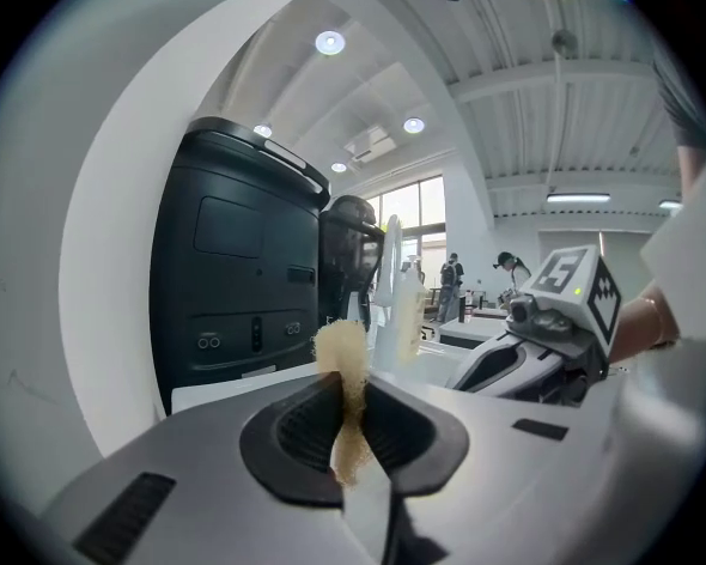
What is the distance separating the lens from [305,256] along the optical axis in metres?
0.552

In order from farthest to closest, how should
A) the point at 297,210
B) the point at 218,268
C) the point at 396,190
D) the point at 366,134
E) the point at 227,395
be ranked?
the point at 396,190, the point at 366,134, the point at 297,210, the point at 218,268, the point at 227,395

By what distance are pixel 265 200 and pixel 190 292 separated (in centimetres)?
28.5

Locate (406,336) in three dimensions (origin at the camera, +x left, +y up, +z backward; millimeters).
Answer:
(-147, -150, -474)

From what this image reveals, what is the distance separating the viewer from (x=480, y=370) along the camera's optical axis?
0.483 feet

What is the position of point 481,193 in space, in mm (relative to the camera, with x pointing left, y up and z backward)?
(-2207, 1533, -2550)

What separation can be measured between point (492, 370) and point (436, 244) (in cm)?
518.6

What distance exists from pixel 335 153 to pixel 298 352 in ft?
20.248

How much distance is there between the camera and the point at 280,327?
463mm

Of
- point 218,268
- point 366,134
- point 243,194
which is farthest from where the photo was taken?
point 366,134

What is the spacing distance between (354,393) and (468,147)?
8.758 feet

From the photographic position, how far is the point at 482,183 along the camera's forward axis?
228.3cm

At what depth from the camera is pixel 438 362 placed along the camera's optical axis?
0.478 meters

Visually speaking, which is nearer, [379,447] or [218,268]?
[379,447]

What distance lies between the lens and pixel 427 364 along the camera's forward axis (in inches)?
18.49

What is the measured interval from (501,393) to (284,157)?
1.834 ft

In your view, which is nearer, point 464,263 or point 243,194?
point 243,194

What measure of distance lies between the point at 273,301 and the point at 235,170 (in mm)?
340

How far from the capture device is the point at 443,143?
12.218ft

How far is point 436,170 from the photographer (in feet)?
14.481

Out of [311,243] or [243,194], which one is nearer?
[243,194]

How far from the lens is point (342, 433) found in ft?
0.308

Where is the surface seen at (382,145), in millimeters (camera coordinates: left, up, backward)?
(-871, 3992, -4503)
